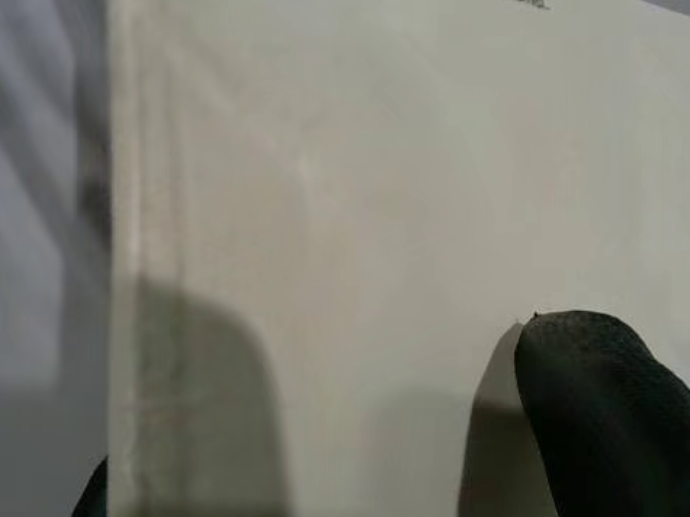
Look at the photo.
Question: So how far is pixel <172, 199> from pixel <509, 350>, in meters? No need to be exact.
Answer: 0.06 m

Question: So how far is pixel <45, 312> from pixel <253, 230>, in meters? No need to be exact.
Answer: 0.07 m

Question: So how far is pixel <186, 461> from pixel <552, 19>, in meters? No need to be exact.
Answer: 0.12 m

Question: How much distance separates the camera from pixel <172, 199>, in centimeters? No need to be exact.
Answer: 7 cm

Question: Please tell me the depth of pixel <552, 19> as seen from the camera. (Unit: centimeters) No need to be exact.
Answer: 13 cm

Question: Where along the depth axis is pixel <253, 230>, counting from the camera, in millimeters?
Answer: 79 mm

